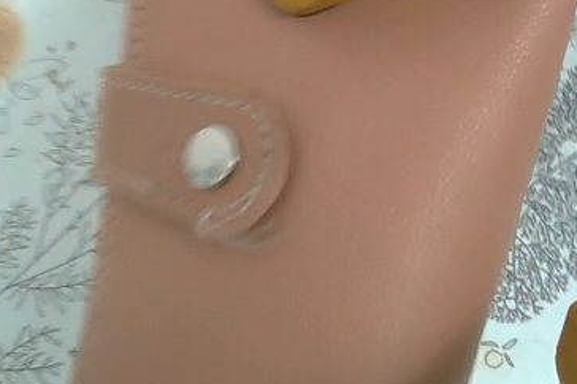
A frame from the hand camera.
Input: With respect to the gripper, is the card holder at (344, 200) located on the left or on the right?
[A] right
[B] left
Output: A
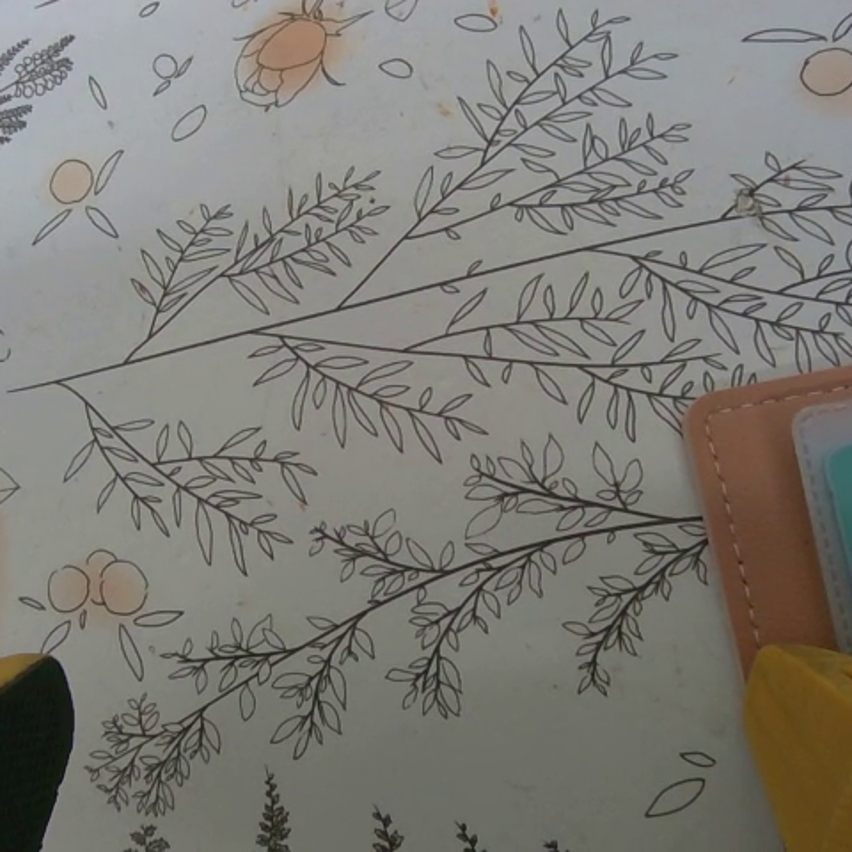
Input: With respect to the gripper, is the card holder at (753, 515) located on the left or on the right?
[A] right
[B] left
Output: A
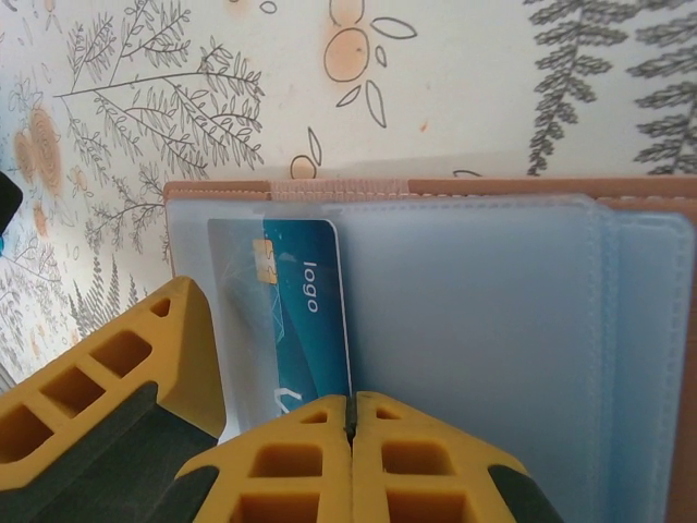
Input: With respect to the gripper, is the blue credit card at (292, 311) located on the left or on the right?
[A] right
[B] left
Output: B
